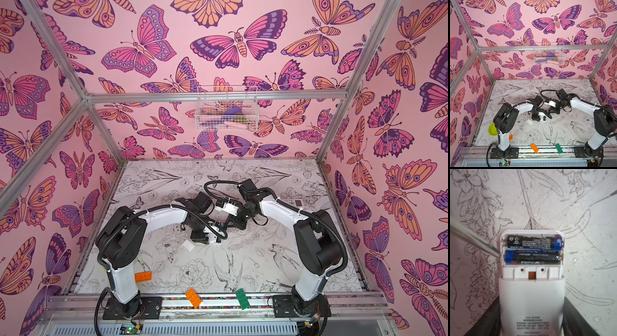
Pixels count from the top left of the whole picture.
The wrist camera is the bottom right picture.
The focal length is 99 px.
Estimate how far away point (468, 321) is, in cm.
10.0
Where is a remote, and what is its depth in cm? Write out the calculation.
Location: (531, 297)
Endpoints: (498, 282), (565, 282)
Size in pixels = 565 − 498 = 67 px
True size ≈ 5.2 cm
Depth = focal length × true size ÷ size in pixels = 99 × 5.2 ÷ 67 = 7.7 cm
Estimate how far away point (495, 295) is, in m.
0.096
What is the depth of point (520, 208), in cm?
8.4
